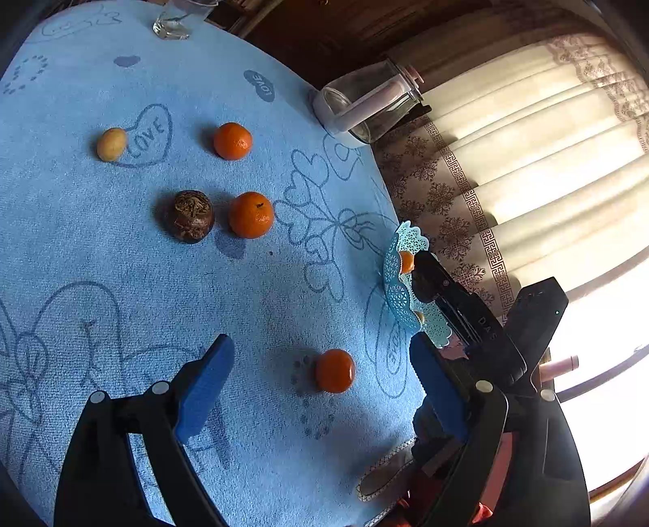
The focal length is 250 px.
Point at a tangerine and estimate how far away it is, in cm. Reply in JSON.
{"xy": [334, 367], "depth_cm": 20.4}
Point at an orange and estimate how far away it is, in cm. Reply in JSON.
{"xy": [251, 216], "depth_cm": 18.6}
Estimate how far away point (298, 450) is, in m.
0.164
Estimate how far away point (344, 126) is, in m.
0.360
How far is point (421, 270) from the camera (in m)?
0.212
